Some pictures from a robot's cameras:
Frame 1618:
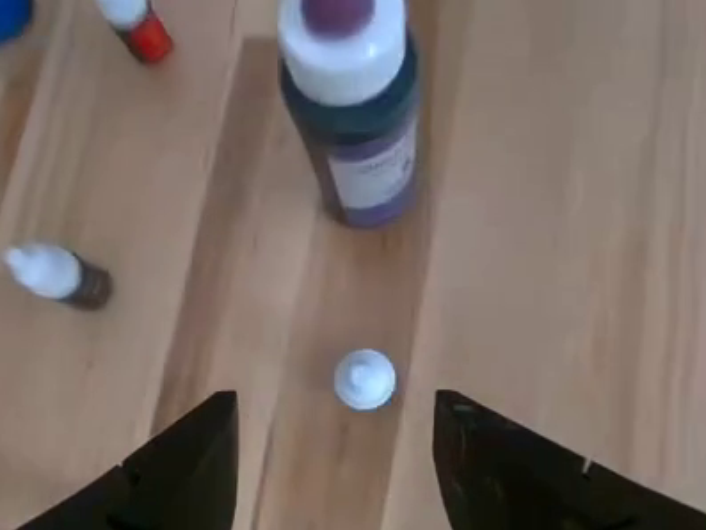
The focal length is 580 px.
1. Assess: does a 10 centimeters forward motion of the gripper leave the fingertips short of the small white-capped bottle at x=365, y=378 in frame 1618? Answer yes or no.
No
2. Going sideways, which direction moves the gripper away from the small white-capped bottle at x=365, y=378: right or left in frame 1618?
Left
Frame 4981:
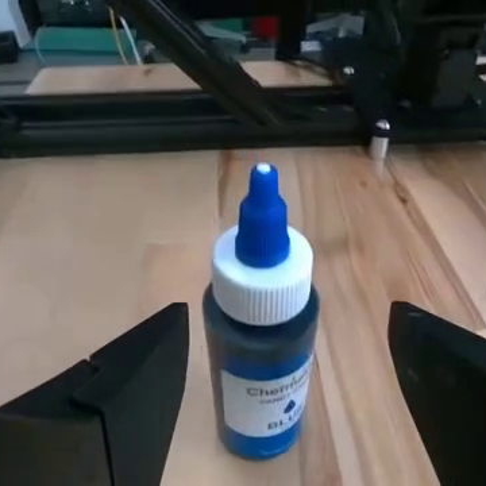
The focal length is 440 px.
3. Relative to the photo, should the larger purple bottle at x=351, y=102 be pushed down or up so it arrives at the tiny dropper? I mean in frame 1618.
Down
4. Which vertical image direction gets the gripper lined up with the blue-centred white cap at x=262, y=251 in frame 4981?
Up
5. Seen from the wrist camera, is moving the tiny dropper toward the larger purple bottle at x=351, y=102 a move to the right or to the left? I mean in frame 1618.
Right
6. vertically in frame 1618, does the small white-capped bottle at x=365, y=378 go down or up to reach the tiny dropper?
Up
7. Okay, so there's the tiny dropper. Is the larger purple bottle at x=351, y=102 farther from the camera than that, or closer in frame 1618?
Closer
